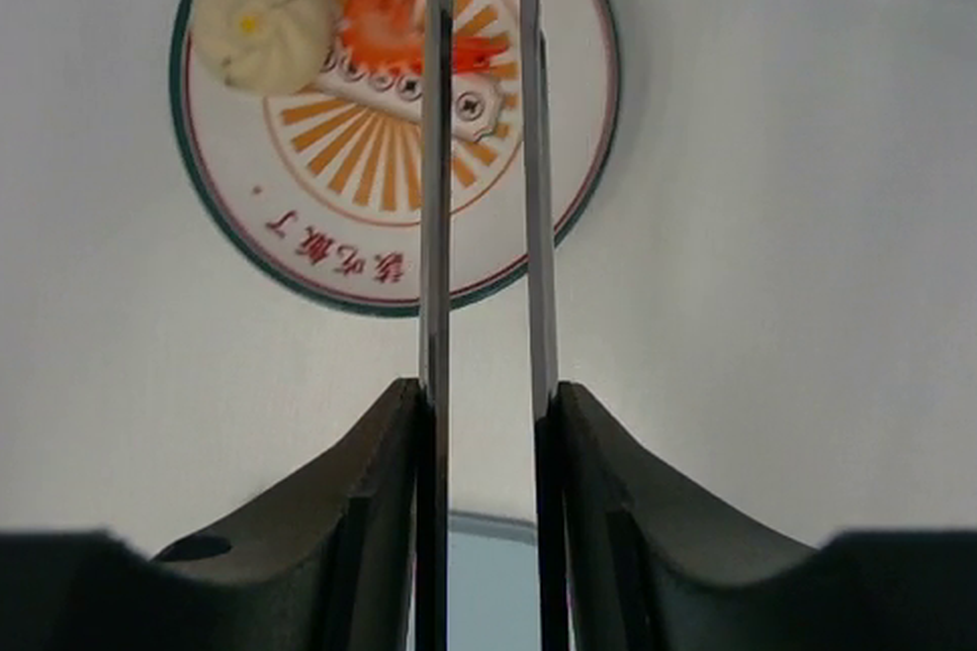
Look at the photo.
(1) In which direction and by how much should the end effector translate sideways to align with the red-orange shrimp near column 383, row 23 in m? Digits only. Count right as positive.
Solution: -0.047
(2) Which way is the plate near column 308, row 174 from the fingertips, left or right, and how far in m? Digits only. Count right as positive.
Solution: -0.085
